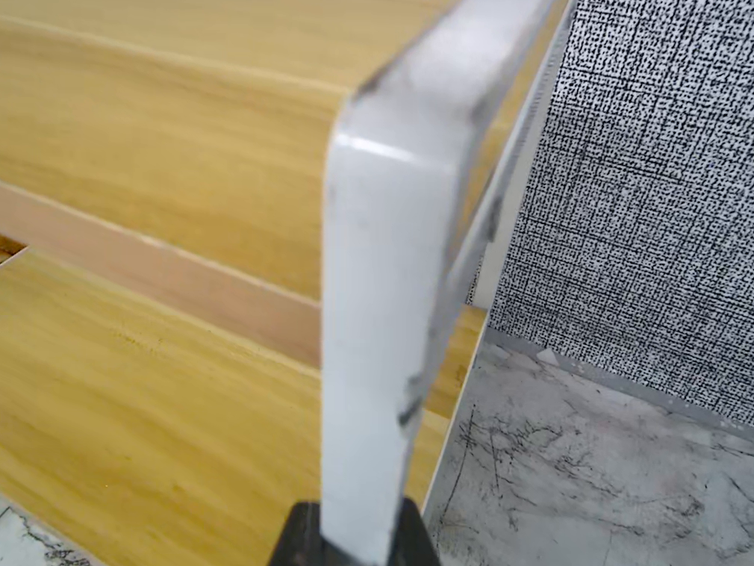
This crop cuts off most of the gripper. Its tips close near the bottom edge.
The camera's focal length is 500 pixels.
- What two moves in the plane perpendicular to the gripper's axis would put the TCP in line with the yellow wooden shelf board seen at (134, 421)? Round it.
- The in-plane displacement from the gripper axis to the yellow wooden shelf board seen at (134, 421) amounts to 11cm left and 10cm down.
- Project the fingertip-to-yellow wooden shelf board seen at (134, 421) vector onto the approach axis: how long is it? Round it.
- 12cm ahead.
